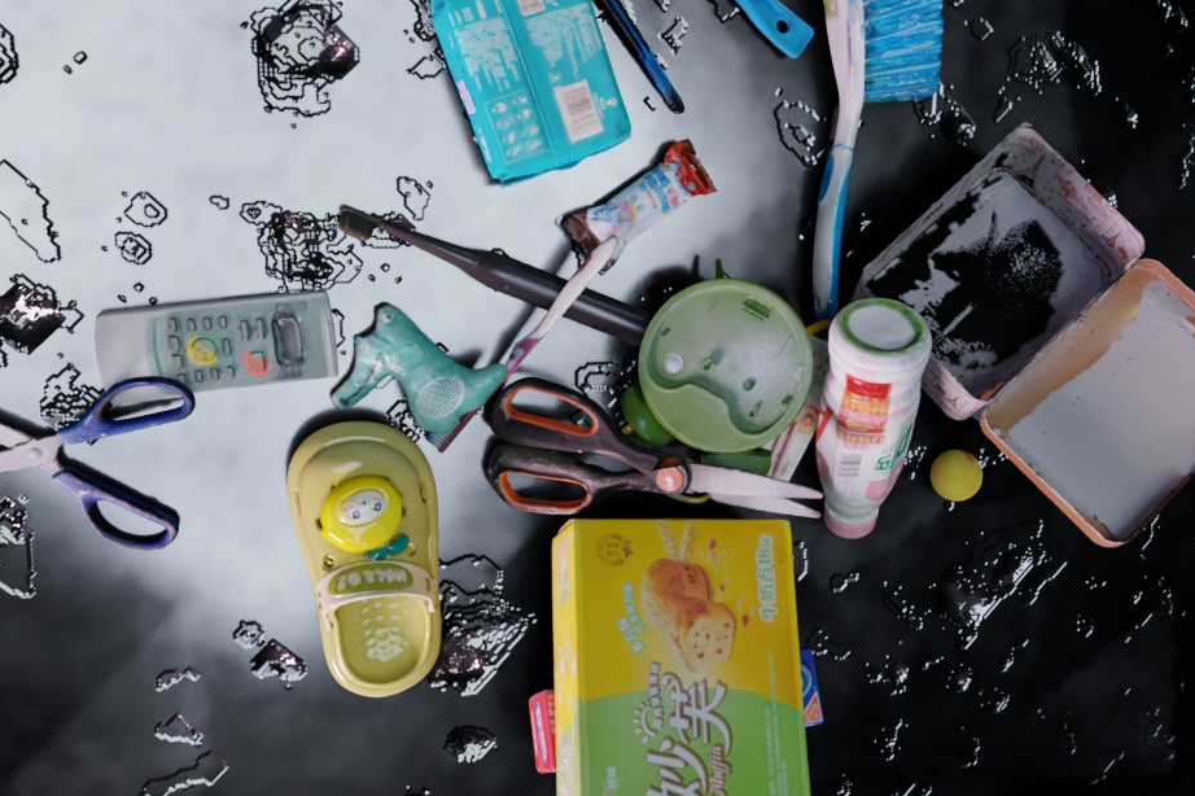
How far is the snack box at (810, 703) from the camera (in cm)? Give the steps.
Edges: (532, 735), (819, 689)
Real size across the view ≈ 21.0 cm
Size in pixels = sqrt((819 - 532)^2 + (735 - 689)^2) = 291 px
Focal length ≈ 1190 px
Depth = focal length * real size / size in pixels = 1190 * 21.0 / 291 = 85.9 cm
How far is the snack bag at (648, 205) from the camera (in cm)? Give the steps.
Edges: (576, 247), (700, 161)
Real size across the view ≈ 10.2 cm
Size in pixels = sqrt((700 - 576)^2 + (247 - 161)^2) = 151 px
Depth = focal length * real size / size in pixels = 1190 * 10.2 / 151 = 80.4 cm
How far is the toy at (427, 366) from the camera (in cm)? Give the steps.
Edges: (354, 338), (481, 408)
Real size across the view ≈ 9.3 cm
Size in pixels = sqrt((481 - 354)^2 + (408 - 338)^2) = 145 px
Depth = focal length * real size / size in pixels = 1190 * 9.3 / 145 = 76.3 cm
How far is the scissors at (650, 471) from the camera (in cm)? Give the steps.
Edges: (502, 388), (816, 518)
Real size across the view ≈ 22.2 cm
Size in pixels = sqrt((816 - 502)^2 + (518 - 388)^2) = 340 px
Depth = focal length * real size / size in pixels = 1190 * 22.2 / 340 = 77.7 cm
